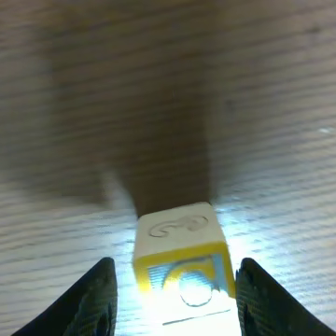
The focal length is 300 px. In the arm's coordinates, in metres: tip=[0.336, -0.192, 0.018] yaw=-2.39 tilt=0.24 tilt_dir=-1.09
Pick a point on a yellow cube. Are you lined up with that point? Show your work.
Yellow cube: at (184, 271)
Where the gripper would land: (171, 275)
Error right in the picture ≈ 0.003 m
Error up in the picture ≈ 0.005 m
Picture right, in the arm's axes = (cos(yaw), sin(yaw)) = (cos(-2.39), sin(-2.39)) = (-0.731, -0.683)
Picture up, in the arm's axes = (-sin(yaw), cos(yaw)) = (0.683, -0.731)
Move = error right × picture right + error up × picture up = 0.003 × (-0.731, -0.683) + 0.005 × (0.683, -0.731) = (0.001, -0.006) m
New position = tip + move = (0.336, -0.192) + (0.001, -0.006) = (0.337, -0.198) m
Length of the move = √(0.001² + (-0.006)²) = 0.006 m
Lined up (within 0.02 m)? 0.006 < 0.02, so yes
